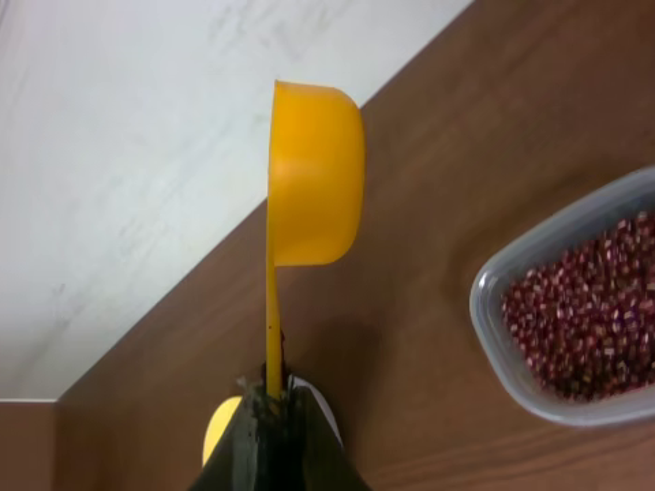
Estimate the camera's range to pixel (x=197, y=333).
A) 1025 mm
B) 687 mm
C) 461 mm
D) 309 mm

B

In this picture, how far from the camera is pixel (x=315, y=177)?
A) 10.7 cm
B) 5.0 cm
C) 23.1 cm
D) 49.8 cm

A

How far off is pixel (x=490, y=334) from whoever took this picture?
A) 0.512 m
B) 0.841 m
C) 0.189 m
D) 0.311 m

D

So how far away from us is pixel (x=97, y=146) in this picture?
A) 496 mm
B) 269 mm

A

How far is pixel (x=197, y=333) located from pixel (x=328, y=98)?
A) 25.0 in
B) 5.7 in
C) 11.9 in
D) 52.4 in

A

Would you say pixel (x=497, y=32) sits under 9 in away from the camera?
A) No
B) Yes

A

